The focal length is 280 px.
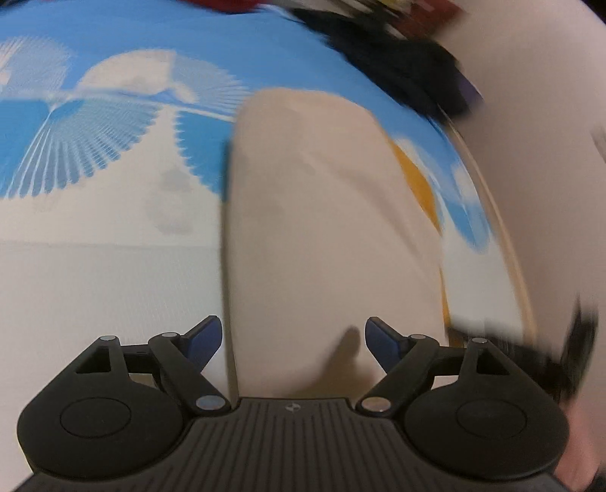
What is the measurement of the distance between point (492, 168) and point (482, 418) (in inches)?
55.44

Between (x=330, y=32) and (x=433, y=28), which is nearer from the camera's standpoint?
(x=330, y=32)

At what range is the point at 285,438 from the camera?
0.05m

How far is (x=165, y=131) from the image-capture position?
23.8 centimetres

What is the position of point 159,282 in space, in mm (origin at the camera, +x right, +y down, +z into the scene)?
(-99, 21, 186)

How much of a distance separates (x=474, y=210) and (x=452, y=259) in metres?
0.33

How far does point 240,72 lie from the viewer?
381 mm

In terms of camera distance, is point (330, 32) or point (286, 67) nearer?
point (286, 67)

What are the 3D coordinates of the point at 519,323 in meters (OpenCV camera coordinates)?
(0.645, 0.204, 0.606)

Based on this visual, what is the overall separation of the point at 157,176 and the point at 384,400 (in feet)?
0.77

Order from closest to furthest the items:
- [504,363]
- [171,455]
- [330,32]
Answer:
[171,455] < [504,363] < [330,32]

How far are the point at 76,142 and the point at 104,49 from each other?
0.754 ft

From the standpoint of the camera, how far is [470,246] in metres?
0.57

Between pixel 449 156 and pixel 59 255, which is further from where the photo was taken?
pixel 449 156

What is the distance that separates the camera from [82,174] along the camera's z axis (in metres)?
0.18

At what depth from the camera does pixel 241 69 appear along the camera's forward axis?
1.266ft

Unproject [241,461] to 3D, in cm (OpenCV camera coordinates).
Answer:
(-1.0, 3.9, 4.1)

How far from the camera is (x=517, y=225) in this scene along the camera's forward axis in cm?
94.8

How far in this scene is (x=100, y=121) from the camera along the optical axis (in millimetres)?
199

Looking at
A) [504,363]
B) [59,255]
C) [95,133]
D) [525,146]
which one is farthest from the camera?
[525,146]

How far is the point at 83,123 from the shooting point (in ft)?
0.61

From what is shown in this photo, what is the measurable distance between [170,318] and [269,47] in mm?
557

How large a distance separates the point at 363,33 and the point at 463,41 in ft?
2.69
